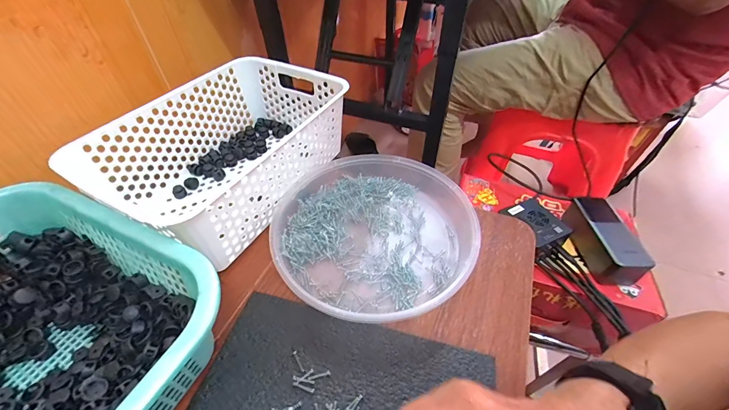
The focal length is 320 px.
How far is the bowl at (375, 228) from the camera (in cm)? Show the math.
Edge pixels: (268, 238), (481, 238)
Actual span: about 25.6 cm
Span in pixels = 481 - 268 = 213 px
Distance from the camera = focal length * actual span / span in pixels = 320 * 25.6 / 213 = 38.5 cm
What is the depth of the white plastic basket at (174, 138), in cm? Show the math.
Edge pixels: (48, 165), (348, 84)
Actual span: about 42.1 cm
Span in pixels = sqrt((348 - 48)^2 + (165 - 84)^2) = 311 px
Distance from the camera = focal length * actual span / span in pixels = 320 * 42.1 / 311 = 43.3 cm
